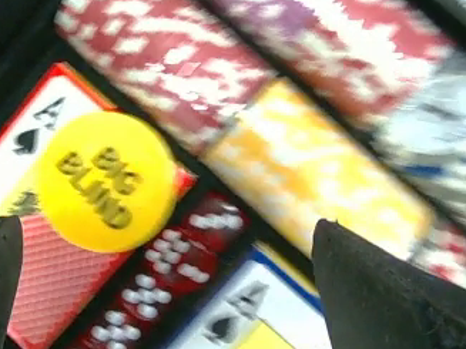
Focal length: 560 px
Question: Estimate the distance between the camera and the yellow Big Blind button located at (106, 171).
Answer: 7.8 inches

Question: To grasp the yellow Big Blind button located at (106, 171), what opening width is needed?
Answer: 1.9 inches

